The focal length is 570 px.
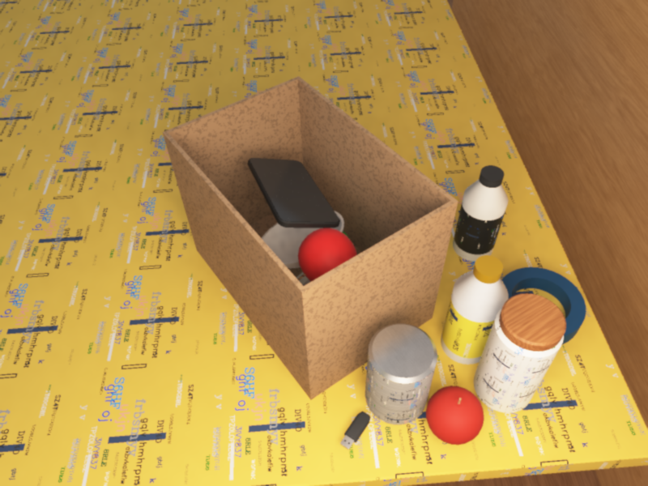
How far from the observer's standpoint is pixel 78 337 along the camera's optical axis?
75.5 cm

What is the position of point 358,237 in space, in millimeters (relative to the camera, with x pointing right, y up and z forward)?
(50, 8, 827)

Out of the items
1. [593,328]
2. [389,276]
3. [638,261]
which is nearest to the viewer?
[389,276]

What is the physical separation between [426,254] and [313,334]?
15.6 centimetres

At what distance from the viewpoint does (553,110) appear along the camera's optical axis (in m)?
1.36

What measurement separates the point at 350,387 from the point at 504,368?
7.51 inches

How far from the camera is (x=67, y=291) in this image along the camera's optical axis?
80.6 centimetres

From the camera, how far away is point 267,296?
63.3cm

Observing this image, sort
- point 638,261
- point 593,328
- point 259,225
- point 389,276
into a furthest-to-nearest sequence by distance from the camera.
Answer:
point 638,261
point 259,225
point 593,328
point 389,276

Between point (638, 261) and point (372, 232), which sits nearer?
point (372, 232)

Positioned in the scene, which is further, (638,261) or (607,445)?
(638,261)

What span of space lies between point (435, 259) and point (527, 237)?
0.27 m

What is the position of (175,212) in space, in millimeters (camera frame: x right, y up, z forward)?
(-238, 49, 906)

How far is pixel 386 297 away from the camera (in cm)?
64.0

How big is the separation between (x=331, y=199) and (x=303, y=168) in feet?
0.35

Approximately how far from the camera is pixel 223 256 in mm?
720

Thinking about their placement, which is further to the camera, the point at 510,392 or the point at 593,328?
the point at 593,328

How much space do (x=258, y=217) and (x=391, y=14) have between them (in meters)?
0.71

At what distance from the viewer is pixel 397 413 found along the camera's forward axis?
2.098 ft

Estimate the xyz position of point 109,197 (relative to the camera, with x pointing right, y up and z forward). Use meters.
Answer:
(-0.353, 0.075, 0.932)

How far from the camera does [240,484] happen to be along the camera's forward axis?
0.62 meters

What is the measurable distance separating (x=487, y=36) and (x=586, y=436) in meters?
1.45

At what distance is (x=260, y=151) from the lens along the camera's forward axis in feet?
2.62
